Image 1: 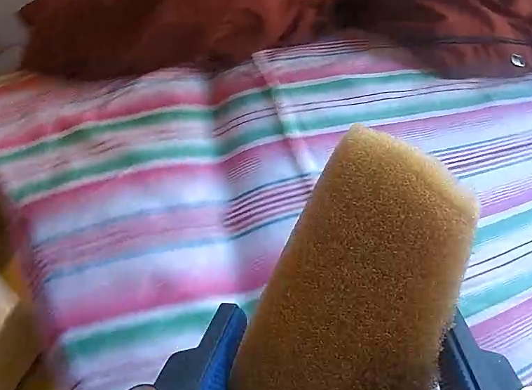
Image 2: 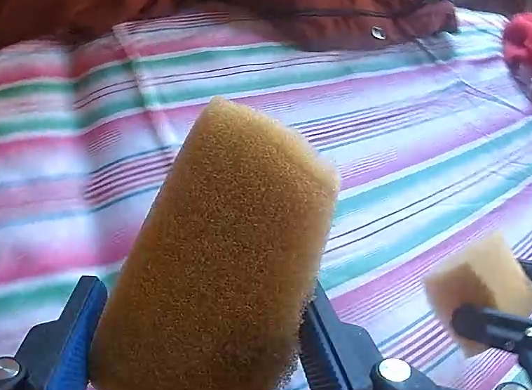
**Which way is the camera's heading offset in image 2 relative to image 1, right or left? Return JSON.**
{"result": "right"}

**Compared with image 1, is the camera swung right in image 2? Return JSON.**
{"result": "yes"}

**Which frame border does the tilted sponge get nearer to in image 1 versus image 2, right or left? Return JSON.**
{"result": "right"}

